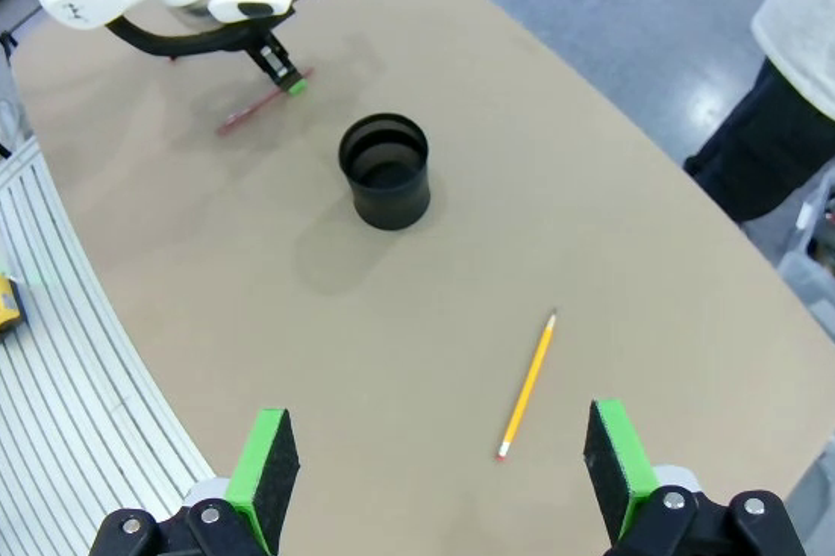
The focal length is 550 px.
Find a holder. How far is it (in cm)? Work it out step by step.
Position in the image: (385, 170)
Edge pixels: (381, 112), (387, 229)
Apparent size = sqrt((387 - 381)^2 + (229 - 112)^2) = 117 px
Physical size: about 11.9 cm
Depth = focal length * physical size / apparent size = 550 * 11.9 / 117 = 55.9 cm
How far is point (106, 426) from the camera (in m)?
0.639
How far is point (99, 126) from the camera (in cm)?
62.6
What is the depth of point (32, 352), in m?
0.669
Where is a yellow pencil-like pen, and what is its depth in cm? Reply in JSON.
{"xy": [528, 387], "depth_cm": 51.5}
